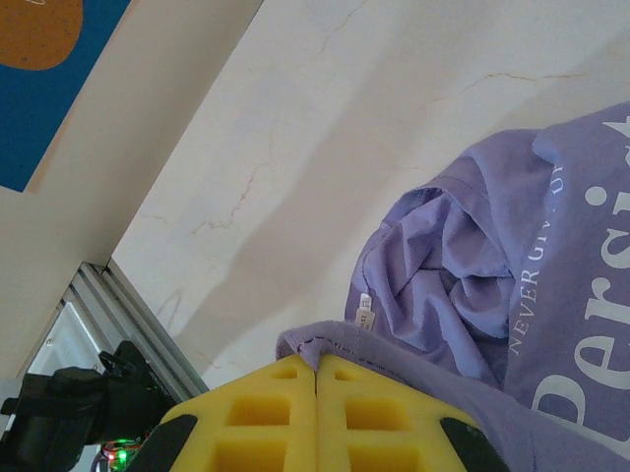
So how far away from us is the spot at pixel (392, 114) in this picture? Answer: About 392 mm.
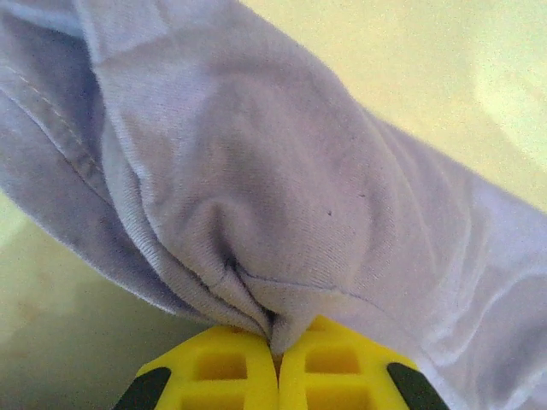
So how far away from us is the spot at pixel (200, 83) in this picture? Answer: About 98 mm.
